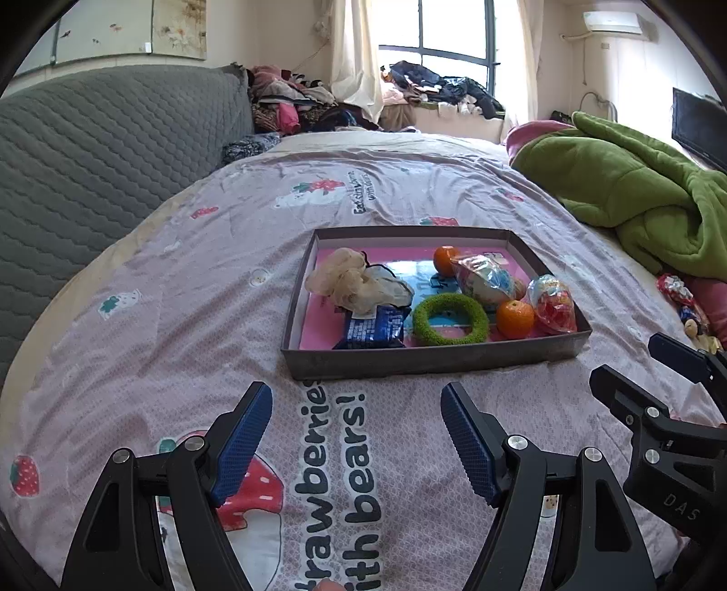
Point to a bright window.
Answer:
(435, 32)

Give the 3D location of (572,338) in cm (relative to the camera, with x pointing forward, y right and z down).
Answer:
(21.1, 20.4, 2.5)

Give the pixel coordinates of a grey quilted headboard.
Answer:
(105, 150)

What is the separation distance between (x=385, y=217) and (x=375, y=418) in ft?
1.172

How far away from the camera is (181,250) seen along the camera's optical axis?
1.314 feet

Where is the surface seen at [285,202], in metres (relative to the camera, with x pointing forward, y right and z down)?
(0.518, -0.148, -0.217)

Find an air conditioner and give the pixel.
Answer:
(613, 20)

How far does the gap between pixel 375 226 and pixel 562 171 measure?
63.8cm

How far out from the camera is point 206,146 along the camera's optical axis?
3.001 feet

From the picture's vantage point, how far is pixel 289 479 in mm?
162

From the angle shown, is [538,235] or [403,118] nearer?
[538,235]

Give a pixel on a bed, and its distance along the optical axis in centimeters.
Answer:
(191, 282), 33.5 centimeters

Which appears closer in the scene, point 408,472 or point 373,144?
point 408,472

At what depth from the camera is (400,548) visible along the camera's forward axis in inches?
4.99

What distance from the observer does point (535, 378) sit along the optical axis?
0.212 meters

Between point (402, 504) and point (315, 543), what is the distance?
6.2 cm

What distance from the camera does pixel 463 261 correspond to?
0.913 ft

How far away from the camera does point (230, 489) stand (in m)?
0.066

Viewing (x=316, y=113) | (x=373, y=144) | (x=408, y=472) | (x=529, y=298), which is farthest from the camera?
(x=316, y=113)

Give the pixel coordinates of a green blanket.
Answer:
(636, 191)

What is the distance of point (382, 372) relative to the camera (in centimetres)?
22.6

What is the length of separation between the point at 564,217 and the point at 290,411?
2.084 ft
